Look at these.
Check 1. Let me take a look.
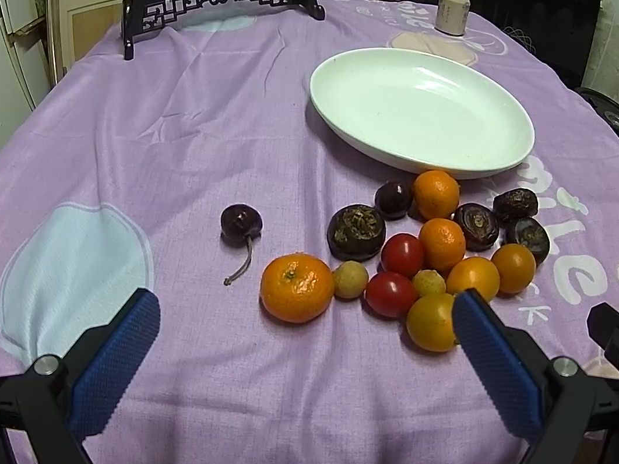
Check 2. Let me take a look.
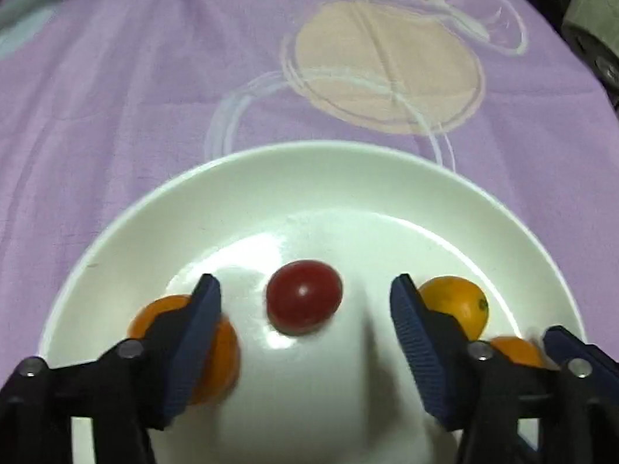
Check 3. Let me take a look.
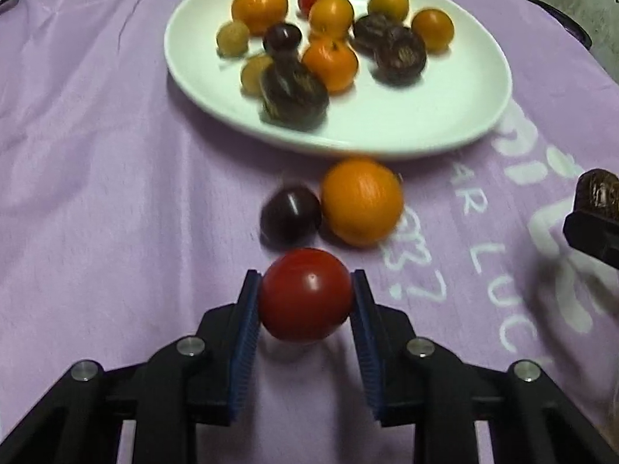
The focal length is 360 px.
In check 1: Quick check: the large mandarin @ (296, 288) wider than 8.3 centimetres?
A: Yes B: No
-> B
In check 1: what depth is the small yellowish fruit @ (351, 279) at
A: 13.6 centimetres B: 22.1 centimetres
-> B
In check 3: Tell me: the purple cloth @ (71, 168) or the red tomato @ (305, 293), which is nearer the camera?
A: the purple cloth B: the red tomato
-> B
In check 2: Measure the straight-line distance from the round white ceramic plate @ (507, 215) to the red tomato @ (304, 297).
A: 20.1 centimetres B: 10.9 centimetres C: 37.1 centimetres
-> B
